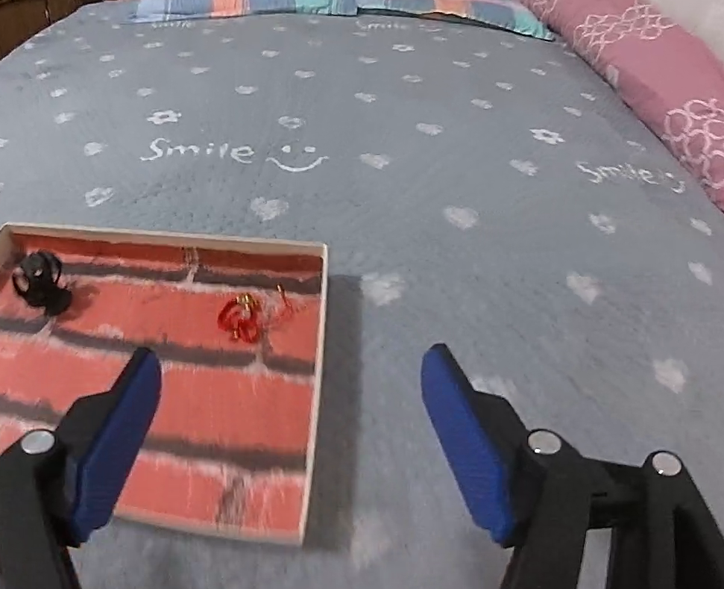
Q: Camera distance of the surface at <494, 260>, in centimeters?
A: about 44 centimeters
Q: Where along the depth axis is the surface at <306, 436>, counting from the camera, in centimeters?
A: about 30 centimeters
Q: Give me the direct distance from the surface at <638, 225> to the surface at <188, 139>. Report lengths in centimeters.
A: about 61 centimeters
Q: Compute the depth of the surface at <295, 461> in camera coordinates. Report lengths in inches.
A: about 11 inches
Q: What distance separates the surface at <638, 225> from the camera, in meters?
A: about 0.50 meters
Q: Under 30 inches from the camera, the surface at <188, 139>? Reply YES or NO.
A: YES
